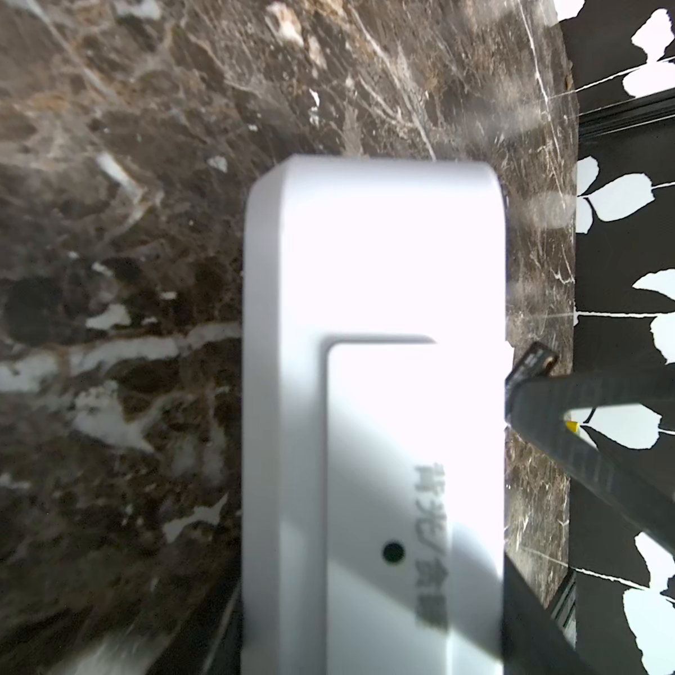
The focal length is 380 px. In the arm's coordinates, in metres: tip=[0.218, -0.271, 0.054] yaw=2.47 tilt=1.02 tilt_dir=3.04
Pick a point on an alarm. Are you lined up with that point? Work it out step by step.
Alarm: pixel (373, 327)
Where the gripper would land if lowered straight down: (253, 500)
Offset right in the picture ≈ -0.023 m (measured in the arm's xy plane; from this camera angle, the point appears right of the landing spot)
Offset up in the picture ≈ 0.050 m
Picture right, in the arm's axes = (cos(yaw), sin(yaw)) = (cos(2.47), sin(2.47)) = (-0.783, 0.622)
Picture up, in the arm's axes = (-sin(yaw), cos(yaw)) = (-0.622, -0.783)
Move = offset right × picture right + offset up × picture up = -0.023 × (-0.783, 0.622) + 0.050 × (-0.622, -0.783) = (-0.013, -0.053) m
Goal = tip + move = (0.218, -0.271) + (-0.013, -0.053) = (0.205, -0.324) m
Distance to move = √((-0.013)² + (-0.053)²) = 0.055 m
Lined up (within 0.02 m)? 0.055 ≥ 0.02, so no
